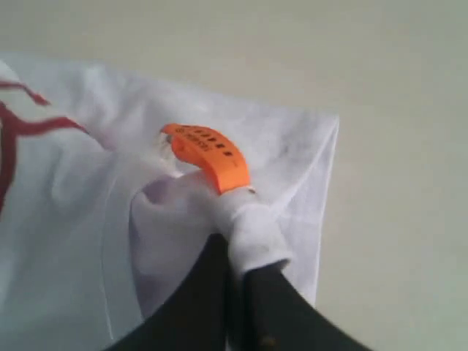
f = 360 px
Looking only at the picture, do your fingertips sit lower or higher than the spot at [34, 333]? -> higher
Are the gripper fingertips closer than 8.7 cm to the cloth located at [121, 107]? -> nope
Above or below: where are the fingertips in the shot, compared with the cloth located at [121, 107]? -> below
